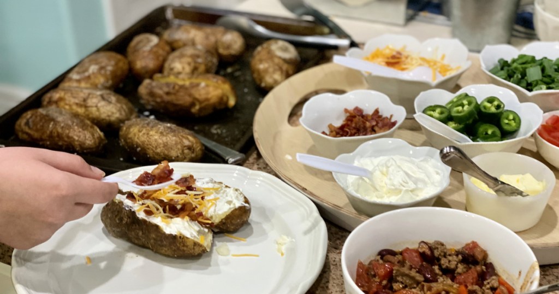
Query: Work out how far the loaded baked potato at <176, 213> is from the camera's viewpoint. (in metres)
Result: That's 0.721 metres.
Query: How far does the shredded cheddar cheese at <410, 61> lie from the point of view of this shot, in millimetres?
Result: It's 939 millimetres away.
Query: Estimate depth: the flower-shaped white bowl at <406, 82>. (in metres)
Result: 0.878 metres.
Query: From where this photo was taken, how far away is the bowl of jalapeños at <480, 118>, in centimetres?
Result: Close to 82.2 centimetres.
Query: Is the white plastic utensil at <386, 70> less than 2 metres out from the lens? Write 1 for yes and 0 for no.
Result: 1
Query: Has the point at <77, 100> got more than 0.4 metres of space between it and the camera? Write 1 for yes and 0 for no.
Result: 1
